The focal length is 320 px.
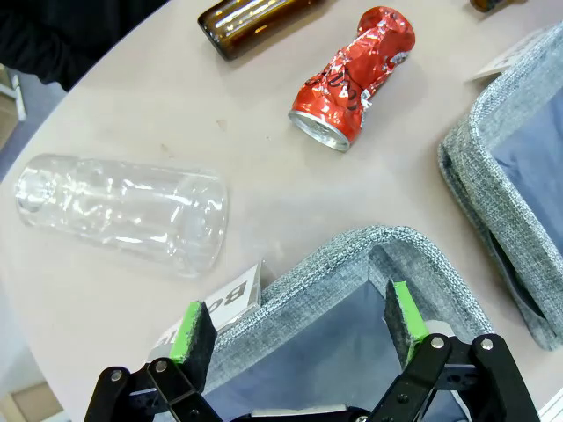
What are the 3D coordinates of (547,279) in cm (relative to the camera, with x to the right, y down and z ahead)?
(16.0, 3.8, 14.1)

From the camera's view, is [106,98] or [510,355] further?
[106,98]

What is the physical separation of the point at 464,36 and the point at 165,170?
1.033 feet

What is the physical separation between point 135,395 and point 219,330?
95 millimetres

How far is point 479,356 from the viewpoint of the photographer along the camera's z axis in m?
0.079

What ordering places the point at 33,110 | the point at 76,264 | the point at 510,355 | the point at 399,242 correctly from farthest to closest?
the point at 33,110 > the point at 76,264 > the point at 399,242 > the point at 510,355

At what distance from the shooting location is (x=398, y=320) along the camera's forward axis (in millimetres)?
116

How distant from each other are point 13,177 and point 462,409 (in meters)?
0.571

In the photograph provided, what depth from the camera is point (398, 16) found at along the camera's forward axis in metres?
0.201

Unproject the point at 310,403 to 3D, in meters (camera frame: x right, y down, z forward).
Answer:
(0.024, 0.156, 0.232)

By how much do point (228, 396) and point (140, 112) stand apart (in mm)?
280

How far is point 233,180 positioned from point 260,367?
0.156 m

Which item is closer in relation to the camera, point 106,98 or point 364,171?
point 364,171

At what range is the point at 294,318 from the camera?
23.8 centimetres

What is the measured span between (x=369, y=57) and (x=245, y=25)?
0.348ft

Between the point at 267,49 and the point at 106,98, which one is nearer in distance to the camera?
the point at 267,49

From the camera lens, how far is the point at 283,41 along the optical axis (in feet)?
0.878

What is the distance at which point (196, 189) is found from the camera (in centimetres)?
26.7

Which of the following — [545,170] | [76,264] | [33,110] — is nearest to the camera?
[545,170]

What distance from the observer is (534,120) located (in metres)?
0.215

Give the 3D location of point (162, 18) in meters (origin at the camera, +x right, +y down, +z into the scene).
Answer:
(-0.136, -0.226, 0.298)

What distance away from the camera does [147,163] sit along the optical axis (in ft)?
0.913

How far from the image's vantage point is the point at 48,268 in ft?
0.958
